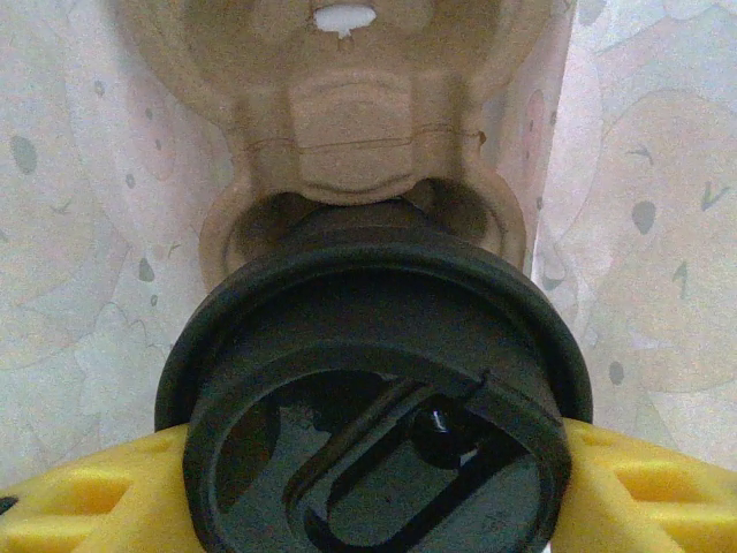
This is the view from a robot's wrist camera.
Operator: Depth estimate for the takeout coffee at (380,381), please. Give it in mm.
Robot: About 73 mm from the camera.
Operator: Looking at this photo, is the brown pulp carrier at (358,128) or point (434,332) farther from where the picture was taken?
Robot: The brown pulp carrier at (358,128) is further away.
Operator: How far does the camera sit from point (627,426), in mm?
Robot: It's about 110 mm away.
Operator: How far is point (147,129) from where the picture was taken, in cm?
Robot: Its depth is about 12.4 cm.
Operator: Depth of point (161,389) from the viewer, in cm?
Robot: Around 8.8 cm.
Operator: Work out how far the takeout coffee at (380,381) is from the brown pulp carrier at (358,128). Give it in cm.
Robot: Around 7.5 cm, point to point.
